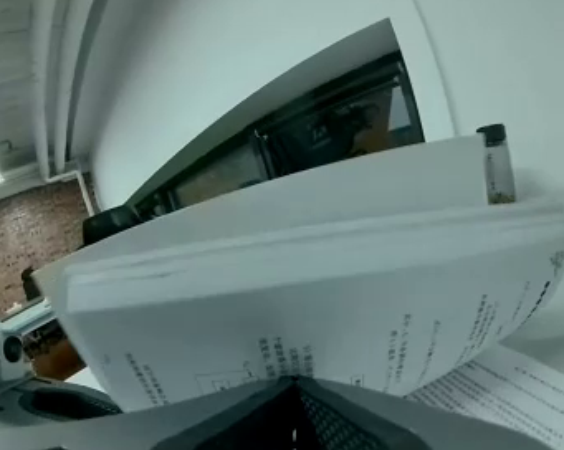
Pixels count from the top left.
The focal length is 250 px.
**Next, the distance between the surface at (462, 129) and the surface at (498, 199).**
0.24 metres.

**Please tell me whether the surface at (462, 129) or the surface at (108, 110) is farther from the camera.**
The surface at (108, 110).

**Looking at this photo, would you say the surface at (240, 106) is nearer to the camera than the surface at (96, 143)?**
Yes.

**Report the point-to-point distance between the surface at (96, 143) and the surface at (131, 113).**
1.44 metres.

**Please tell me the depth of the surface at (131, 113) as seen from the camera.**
1.89 metres.

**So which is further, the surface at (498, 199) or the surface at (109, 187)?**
The surface at (109, 187).

